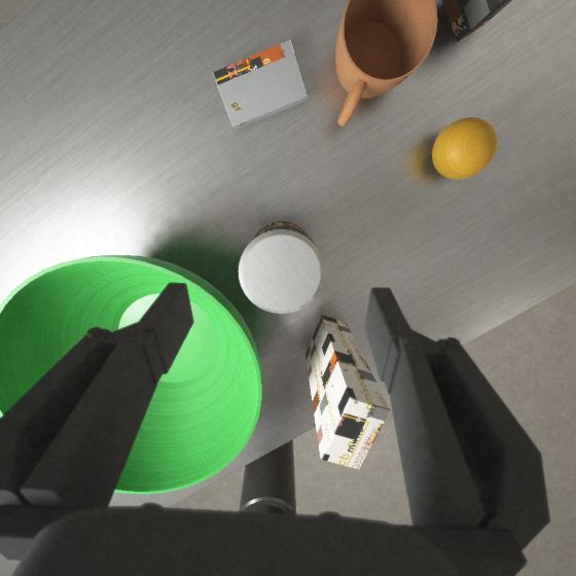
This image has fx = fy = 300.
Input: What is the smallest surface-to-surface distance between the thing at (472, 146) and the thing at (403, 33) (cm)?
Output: 6.3
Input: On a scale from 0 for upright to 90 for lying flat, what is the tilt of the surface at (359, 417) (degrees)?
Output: 90
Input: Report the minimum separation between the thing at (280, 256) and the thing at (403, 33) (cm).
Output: 10.4
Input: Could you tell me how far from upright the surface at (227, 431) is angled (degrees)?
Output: 20
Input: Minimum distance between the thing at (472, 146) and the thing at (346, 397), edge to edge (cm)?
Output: 19.6
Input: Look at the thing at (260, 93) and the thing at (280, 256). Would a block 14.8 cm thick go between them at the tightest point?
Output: no
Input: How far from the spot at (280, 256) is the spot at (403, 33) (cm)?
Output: 24.8
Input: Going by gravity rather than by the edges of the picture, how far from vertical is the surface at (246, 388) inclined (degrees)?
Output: 27
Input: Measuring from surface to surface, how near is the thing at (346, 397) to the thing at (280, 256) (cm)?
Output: 5.7
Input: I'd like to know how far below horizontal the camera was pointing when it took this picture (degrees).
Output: 74
